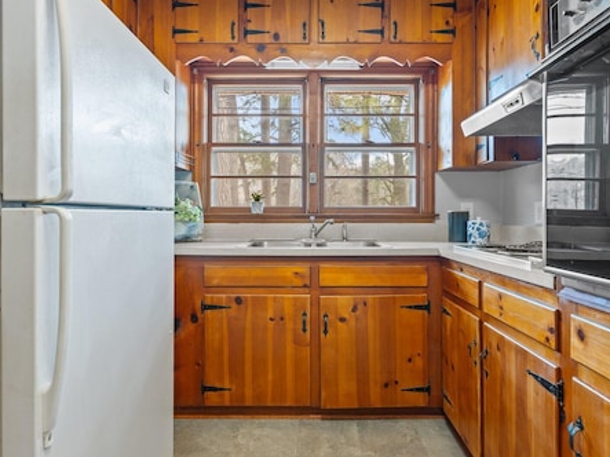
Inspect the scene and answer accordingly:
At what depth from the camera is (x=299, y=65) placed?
284 cm

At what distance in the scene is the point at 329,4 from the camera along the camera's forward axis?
8.46ft

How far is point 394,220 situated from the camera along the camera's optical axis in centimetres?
287

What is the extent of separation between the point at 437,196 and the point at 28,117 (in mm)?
2444

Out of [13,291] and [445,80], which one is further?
[445,80]

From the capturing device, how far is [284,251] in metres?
2.29

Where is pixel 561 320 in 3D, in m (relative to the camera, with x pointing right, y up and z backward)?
(0.68, -0.24, -1.14)

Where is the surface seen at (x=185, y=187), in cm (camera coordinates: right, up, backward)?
(-76, 26, -277)

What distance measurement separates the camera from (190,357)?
2.31 m

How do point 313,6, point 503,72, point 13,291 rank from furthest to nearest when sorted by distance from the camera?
point 313,6, point 503,72, point 13,291

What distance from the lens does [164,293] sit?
1.71 metres

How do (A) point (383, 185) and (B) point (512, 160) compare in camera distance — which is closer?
(B) point (512, 160)

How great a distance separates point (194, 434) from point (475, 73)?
2.50m

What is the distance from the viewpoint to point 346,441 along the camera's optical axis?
2115mm

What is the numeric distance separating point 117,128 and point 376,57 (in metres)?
1.83

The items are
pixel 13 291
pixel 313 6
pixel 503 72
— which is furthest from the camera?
pixel 313 6

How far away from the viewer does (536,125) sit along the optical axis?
180 centimetres

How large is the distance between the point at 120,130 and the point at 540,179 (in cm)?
209

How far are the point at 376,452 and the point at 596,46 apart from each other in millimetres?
1822

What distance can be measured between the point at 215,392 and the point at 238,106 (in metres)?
1.83

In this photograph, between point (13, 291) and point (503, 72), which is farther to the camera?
point (503, 72)

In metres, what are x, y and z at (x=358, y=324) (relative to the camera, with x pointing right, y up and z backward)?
(0.28, -0.50, -2.30)

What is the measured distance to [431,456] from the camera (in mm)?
1977
